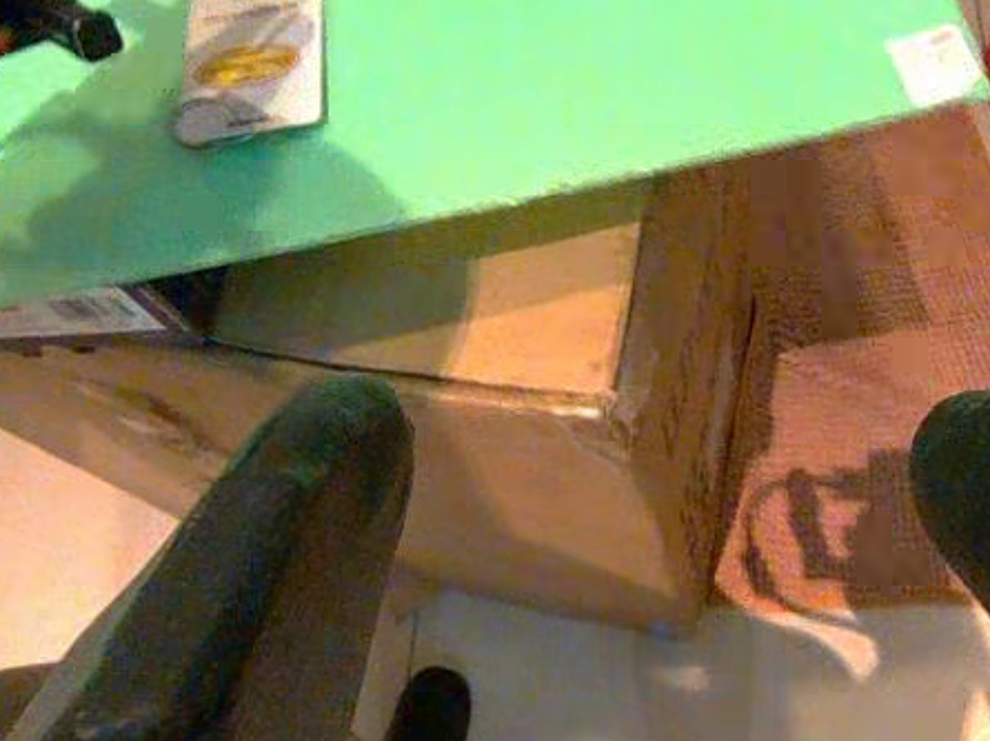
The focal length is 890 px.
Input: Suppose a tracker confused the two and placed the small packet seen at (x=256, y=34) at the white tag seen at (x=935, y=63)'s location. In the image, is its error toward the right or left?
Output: right
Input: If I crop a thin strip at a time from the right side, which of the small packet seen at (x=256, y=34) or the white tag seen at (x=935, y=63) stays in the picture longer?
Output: the small packet
